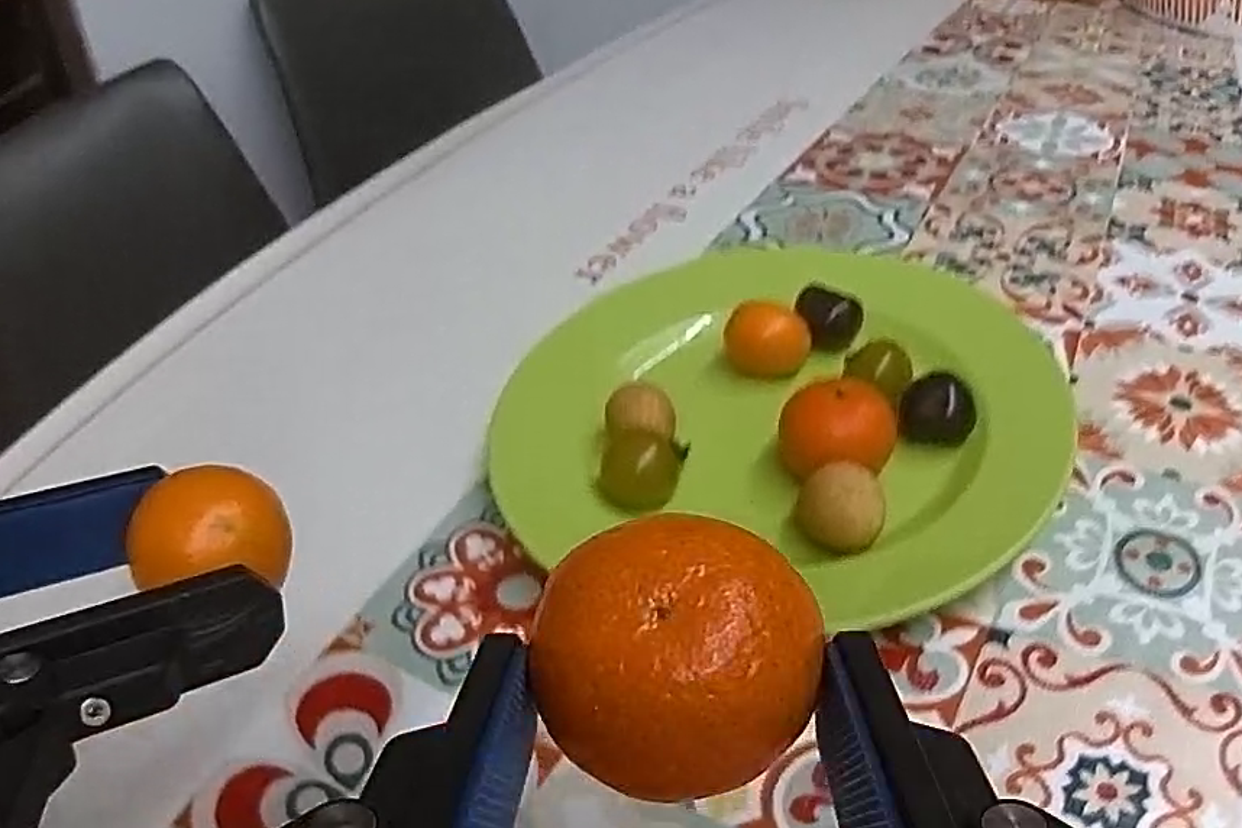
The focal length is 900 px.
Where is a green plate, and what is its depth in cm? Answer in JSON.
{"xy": [1012, 520], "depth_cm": 27.0}
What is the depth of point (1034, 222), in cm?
45.6
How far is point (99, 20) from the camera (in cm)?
78.5
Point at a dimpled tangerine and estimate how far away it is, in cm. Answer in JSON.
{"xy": [679, 657], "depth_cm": 10.6}
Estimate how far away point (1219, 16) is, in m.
0.734
